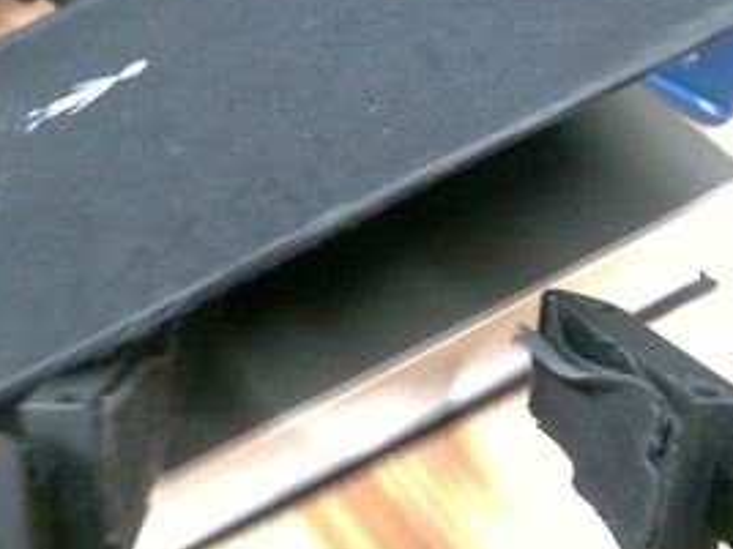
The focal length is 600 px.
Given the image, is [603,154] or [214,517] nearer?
[214,517]

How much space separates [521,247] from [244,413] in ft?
0.249

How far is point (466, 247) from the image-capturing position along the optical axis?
0.148m

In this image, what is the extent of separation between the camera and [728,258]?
145 millimetres

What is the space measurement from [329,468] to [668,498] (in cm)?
7.6

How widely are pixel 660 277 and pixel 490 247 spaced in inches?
1.52

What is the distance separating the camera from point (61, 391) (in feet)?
0.220

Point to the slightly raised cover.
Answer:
(206,165)

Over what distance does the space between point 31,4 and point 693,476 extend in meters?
0.272

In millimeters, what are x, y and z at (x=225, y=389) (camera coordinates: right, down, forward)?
(-31, 25, 126)

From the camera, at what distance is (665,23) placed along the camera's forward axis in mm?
88

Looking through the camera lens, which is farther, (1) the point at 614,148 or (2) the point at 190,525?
(1) the point at 614,148

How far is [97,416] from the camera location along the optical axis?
0.211 feet

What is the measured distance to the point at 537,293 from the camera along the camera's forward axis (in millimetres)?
139

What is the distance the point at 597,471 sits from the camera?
82mm

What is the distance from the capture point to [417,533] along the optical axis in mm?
123

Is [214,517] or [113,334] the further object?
[214,517]

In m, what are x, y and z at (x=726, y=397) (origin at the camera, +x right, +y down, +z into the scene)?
(0.039, 0.014, 0.069)
